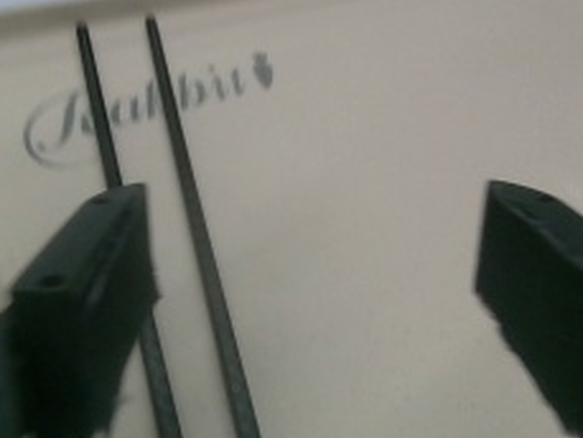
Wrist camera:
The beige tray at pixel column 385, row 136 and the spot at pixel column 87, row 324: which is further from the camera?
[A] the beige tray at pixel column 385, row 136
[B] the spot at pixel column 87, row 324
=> A
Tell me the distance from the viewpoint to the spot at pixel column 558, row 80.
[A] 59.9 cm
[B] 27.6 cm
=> B
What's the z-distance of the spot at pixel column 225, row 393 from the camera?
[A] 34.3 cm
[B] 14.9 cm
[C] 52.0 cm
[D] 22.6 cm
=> B
